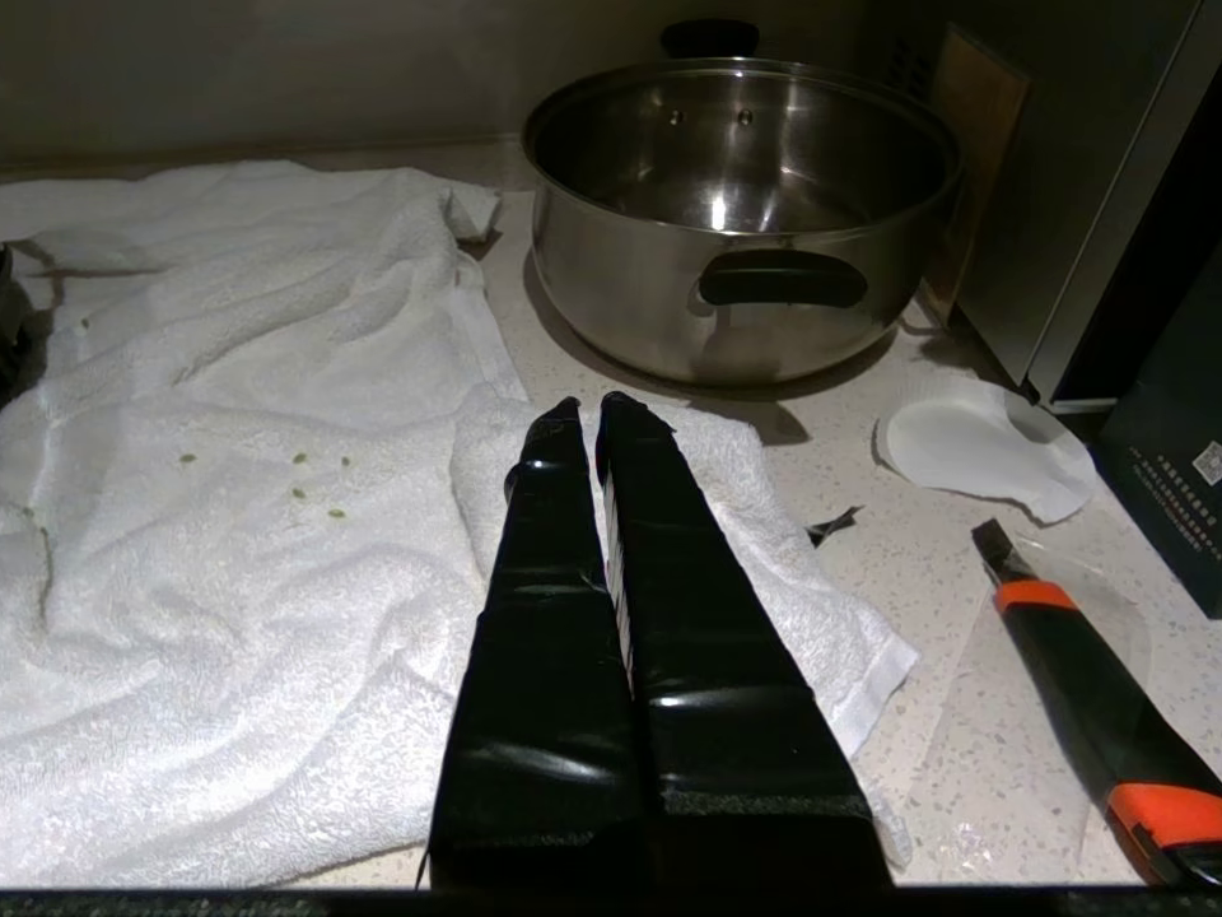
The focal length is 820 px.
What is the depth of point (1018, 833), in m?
0.31
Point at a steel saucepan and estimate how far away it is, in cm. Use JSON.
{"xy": [752, 176], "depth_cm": 58.4}
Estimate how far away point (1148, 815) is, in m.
0.29
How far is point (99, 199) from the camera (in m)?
0.63
